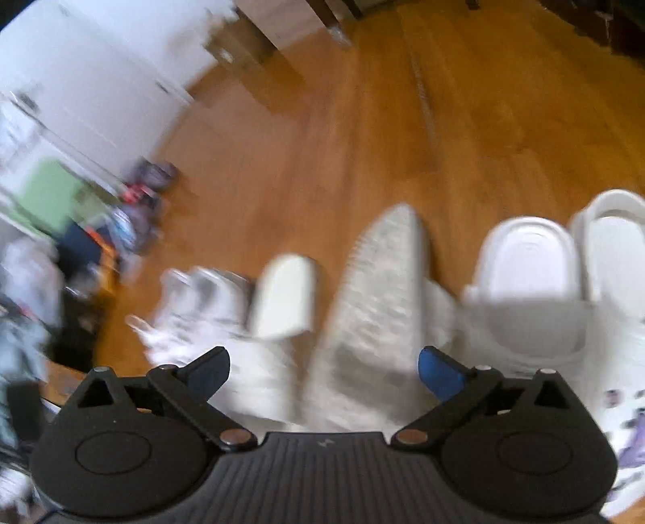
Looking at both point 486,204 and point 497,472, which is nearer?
point 497,472

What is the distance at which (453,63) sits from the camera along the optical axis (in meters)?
0.43

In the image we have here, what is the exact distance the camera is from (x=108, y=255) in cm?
92.3

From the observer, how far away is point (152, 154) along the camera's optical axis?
4.687ft

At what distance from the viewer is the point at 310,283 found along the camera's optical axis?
0.36 meters

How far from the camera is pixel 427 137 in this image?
1.275ft

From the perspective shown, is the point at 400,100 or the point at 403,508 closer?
the point at 403,508

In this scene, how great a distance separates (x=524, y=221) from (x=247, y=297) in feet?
1.19

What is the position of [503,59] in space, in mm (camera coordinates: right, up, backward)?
(321, 394, -364)

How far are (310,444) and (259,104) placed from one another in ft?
3.29

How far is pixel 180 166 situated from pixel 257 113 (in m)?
0.43

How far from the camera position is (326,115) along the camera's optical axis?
56.6 centimetres

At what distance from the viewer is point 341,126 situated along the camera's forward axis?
20.35 inches

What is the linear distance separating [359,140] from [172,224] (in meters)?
0.60

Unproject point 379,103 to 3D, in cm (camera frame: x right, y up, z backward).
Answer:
(9.9, 32.1, -48.6)

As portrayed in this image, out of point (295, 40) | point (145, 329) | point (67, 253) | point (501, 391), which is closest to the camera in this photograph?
point (501, 391)

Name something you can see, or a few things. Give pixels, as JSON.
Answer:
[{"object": "blurred green panel", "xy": [52, 197]}, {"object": "white cabinet", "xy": [100, 80]}]

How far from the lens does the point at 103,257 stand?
0.91 metres
